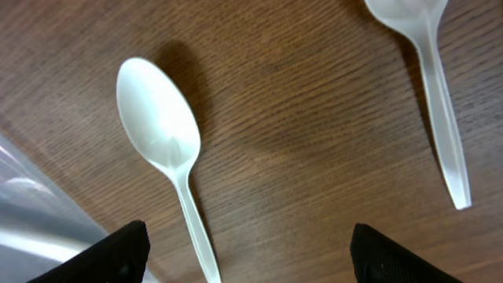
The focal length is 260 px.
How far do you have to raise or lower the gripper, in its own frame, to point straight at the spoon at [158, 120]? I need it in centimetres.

3 centimetres up

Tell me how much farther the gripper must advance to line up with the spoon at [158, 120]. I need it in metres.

Around 0.05 metres

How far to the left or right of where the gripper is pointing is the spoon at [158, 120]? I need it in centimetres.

5 centimetres to the left

